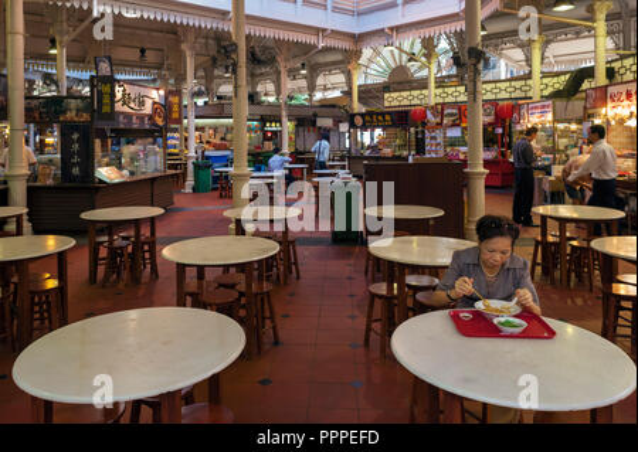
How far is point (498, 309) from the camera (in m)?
2.05
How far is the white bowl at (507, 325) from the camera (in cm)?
187.6
